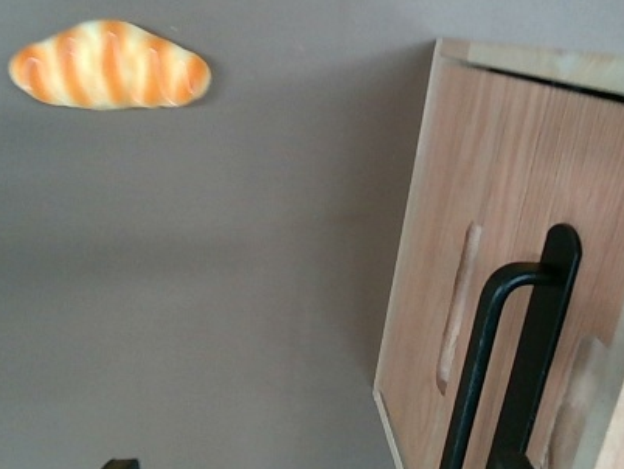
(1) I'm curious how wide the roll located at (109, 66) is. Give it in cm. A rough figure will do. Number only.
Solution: 6
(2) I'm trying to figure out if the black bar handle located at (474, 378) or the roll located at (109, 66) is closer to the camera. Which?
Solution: black bar handle
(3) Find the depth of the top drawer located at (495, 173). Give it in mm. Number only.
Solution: 359
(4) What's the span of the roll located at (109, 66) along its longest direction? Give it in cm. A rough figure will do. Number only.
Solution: 14
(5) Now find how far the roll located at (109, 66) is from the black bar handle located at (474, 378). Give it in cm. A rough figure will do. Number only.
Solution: 33
